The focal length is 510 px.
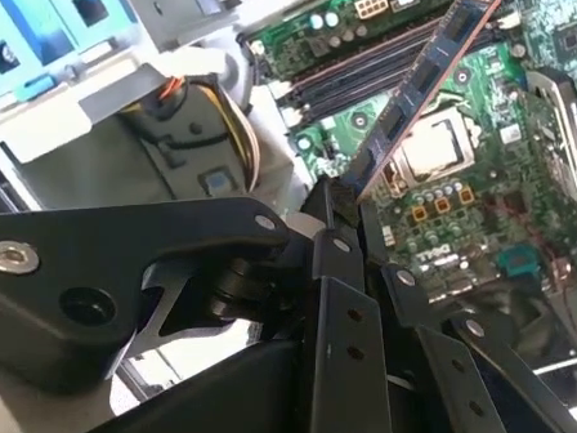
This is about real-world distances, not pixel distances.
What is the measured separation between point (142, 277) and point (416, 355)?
0.050 metres

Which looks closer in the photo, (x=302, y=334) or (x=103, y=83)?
(x=302, y=334)

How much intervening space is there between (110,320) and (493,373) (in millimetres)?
74

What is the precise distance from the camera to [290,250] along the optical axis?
0.380 feet

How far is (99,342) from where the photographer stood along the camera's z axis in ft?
0.220

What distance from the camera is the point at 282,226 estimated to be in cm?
11.6

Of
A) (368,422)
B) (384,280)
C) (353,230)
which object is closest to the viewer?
(368,422)

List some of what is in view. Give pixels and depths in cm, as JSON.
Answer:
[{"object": "motherboard", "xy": [493, 223], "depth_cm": 38.4}]

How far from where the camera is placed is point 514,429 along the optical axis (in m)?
0.092

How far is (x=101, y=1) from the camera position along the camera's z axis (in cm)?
20.0

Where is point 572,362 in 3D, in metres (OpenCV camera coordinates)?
(0.154, 0.080, 0.263)

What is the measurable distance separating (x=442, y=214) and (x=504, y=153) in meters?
0.063

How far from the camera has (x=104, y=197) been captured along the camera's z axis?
30.9 cm

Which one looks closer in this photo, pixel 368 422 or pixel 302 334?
pixel 368 422

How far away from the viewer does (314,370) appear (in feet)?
0.241

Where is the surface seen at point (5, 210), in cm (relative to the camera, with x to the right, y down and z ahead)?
(-12.8, -0.2, 24.0)

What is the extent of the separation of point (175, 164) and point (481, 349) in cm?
33.0

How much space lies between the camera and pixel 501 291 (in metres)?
0.338
